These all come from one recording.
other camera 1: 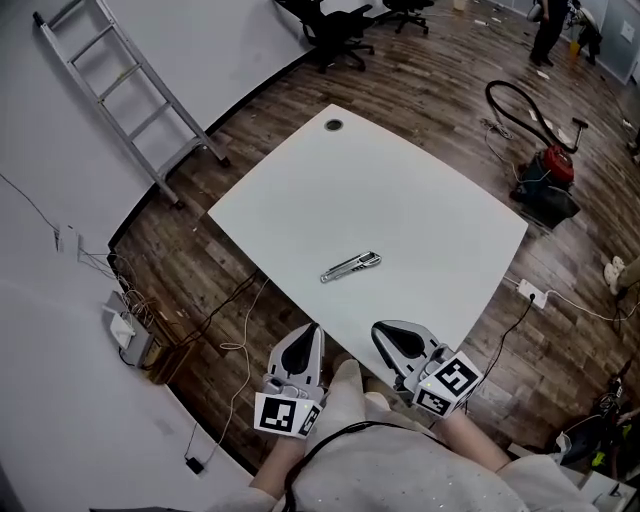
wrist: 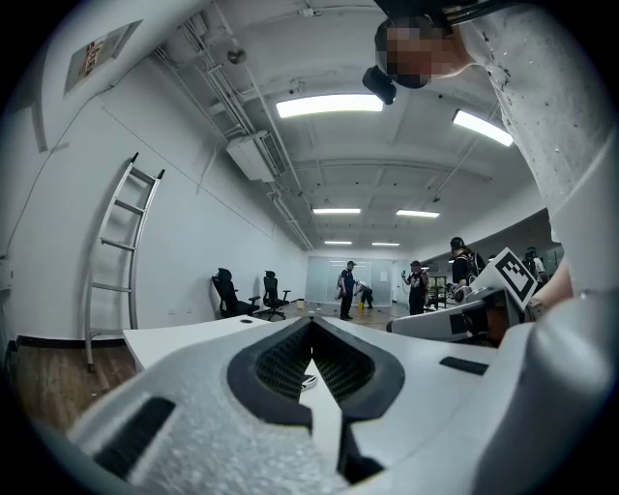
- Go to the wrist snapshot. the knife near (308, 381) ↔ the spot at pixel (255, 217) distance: 3.59 meters.
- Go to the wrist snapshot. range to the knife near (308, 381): 0.24 meters.
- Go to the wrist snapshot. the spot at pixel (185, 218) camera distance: 1.61 meters.
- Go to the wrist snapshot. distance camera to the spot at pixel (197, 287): 1.84 meters.
